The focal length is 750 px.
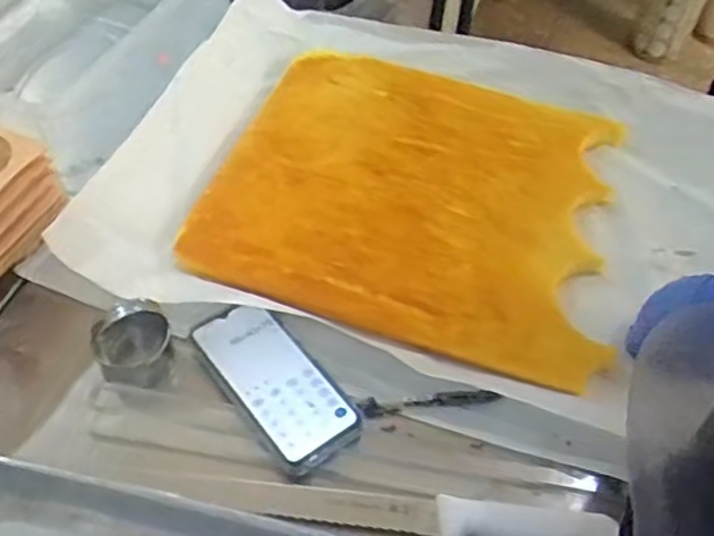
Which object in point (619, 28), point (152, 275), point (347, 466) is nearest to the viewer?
point (347, 466)

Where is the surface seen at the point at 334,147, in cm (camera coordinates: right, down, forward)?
(-2.4, -12.8, 79.7)

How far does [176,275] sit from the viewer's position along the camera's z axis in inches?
27.20

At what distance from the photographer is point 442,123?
0.82 metres

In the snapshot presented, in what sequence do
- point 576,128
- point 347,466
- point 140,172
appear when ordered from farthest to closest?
point 576,128
point 140,172
point 347,466

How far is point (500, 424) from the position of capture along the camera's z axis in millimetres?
627

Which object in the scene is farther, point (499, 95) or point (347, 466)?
point (499, 95)

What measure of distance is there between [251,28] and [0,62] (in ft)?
0.98

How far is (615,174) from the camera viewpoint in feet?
2.63

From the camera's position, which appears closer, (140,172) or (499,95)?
(140,172)

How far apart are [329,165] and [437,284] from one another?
0.18m

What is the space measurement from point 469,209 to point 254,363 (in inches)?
10.67

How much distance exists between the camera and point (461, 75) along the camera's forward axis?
89.1 cm

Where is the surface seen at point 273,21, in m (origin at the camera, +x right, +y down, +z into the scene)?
(-0.102, -0.301, 0.920)

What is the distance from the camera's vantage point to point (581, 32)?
2082 mm

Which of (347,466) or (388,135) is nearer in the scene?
(347,466)

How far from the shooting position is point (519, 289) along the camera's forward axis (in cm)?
70.0

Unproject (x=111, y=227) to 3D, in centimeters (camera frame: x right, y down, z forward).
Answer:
(-22.7, -3.7, 69.7)

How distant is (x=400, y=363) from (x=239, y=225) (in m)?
0.21

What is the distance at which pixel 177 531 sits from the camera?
0.56 m

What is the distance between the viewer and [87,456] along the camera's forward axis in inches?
23.78

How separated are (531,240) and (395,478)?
0.28 m

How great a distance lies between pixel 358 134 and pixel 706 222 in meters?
0.37
